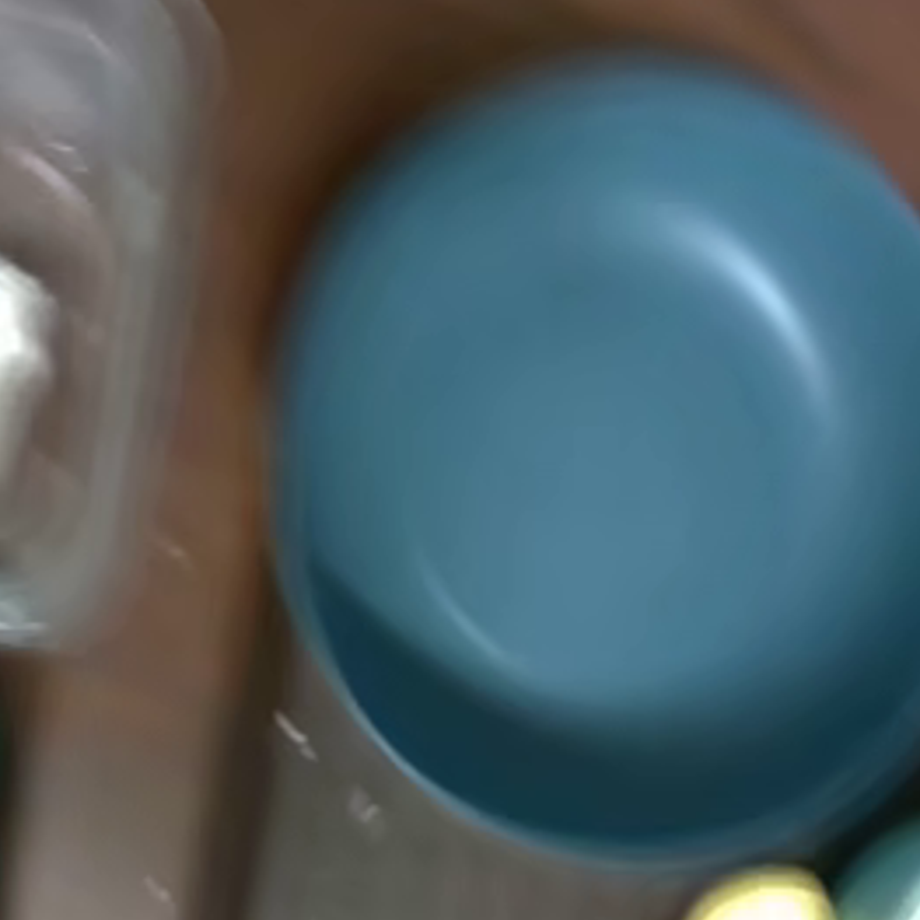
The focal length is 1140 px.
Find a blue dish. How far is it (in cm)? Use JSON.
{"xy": [645, 480], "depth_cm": 33.8}
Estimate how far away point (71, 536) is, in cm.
29.9
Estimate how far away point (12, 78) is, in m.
0.29
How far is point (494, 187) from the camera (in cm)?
29.5
